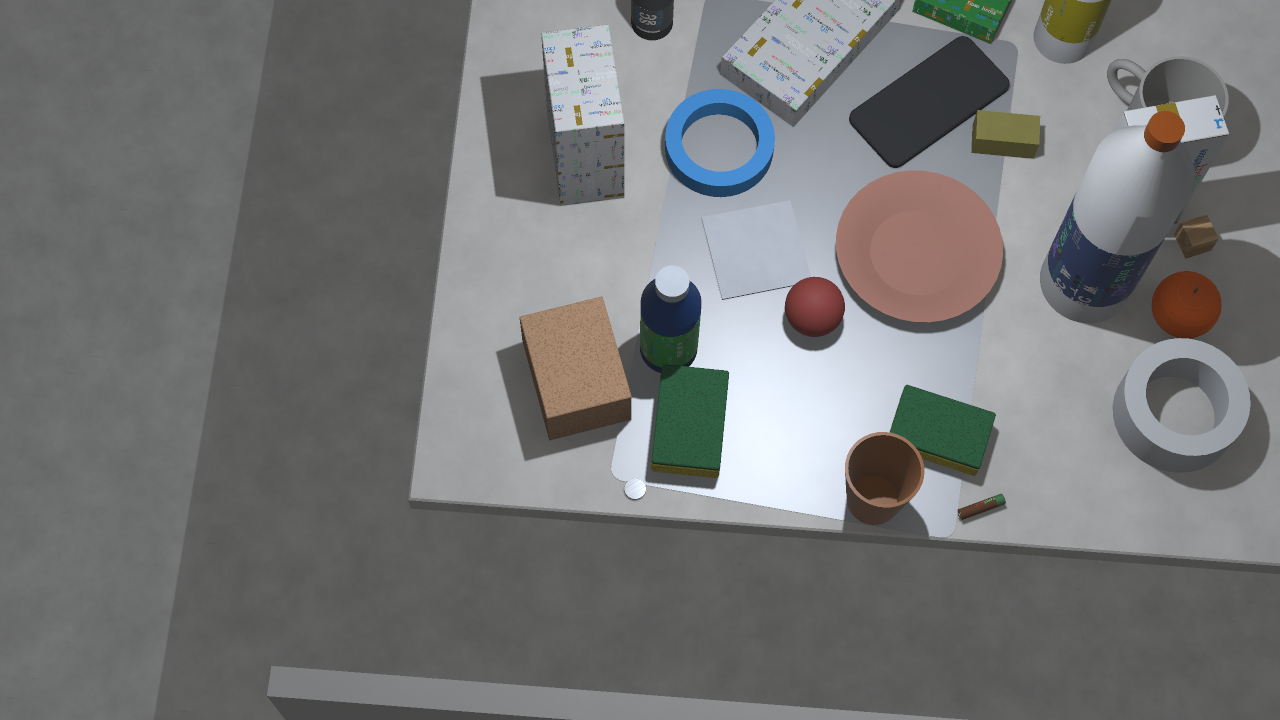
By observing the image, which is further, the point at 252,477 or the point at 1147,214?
the point at 252,477

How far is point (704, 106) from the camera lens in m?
1.967

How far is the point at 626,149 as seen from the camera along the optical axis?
1.974 metres

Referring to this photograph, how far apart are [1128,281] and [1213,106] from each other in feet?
0.568

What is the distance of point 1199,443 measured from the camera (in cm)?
181.4

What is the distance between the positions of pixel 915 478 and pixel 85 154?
5.217 feet

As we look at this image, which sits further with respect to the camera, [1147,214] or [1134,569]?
[1134,569]

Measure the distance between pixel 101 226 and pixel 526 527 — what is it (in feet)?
2.501

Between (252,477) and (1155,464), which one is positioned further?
(252,477)

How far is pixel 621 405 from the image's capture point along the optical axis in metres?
1.825

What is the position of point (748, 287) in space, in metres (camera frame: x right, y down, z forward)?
(0.104, -0.070, 1.917)

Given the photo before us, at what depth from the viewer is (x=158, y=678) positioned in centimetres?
261.7

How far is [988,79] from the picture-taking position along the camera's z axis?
1.996m

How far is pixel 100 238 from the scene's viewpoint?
2.851 m

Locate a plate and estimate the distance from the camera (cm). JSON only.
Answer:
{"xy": [919, 246], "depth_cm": 193.2}

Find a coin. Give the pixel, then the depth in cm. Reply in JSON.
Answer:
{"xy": [635, 489], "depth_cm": 184.1}

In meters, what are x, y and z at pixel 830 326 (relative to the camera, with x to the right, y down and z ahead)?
(0.178, -0.031, 1.865)

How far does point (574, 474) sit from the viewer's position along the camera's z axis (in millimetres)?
1849

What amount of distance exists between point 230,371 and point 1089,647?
1.227m
